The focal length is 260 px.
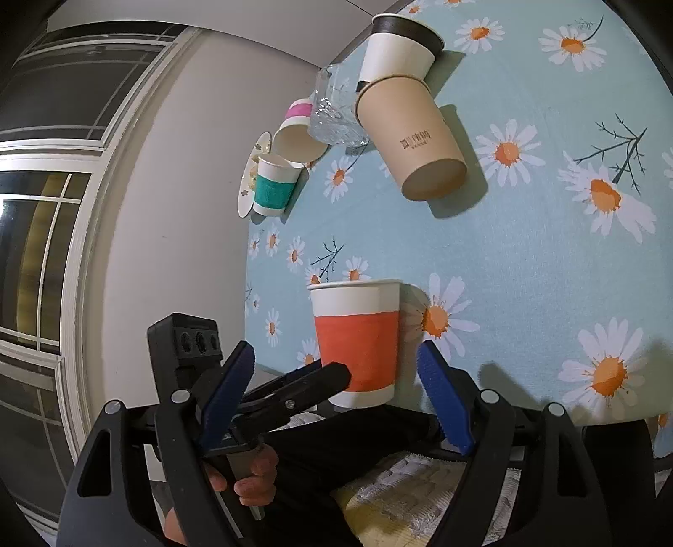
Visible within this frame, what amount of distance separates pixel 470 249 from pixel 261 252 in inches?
16.63

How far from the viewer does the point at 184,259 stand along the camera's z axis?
28.70 inches

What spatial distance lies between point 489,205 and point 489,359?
4.01 inches

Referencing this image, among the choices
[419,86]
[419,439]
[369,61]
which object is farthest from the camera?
[419,439]

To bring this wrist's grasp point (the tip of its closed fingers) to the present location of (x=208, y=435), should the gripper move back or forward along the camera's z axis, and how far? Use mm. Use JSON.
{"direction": "back", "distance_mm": 67}

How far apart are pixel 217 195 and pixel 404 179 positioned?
0.846 meters

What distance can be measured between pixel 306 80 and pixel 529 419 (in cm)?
165.5

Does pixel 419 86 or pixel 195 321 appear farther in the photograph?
pixel 195 321

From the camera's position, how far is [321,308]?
17.9 centimetres

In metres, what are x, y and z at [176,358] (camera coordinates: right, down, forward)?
(-0.111, 0.056, 0.152)

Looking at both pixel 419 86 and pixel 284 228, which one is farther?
pixel 284 228

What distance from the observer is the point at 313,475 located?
33.3cm

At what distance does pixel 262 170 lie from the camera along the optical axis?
359 millimetres

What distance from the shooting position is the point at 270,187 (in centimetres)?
37.1

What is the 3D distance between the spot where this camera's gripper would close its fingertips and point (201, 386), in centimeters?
7.0

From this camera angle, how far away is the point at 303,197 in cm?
37.8

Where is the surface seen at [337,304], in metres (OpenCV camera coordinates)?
(0.002, 0.017, 0.171)

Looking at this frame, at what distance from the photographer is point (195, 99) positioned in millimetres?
786

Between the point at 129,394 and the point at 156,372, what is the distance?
688 millimetres

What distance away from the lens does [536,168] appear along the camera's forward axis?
115mm

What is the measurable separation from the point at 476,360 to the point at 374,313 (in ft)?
0.255

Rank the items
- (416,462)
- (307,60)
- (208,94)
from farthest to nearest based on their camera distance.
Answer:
(307,60)
(208,94)
(416,462)

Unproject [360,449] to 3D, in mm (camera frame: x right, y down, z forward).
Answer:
(50, 319, 409)

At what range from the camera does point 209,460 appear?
0.465ft

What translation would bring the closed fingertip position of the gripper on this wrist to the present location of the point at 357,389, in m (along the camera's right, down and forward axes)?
(0.016, 0.041, 0.042)

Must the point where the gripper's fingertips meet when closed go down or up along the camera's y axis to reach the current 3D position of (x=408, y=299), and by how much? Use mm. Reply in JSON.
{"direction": "up", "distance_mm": 21}

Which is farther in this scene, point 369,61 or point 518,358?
point 369,61
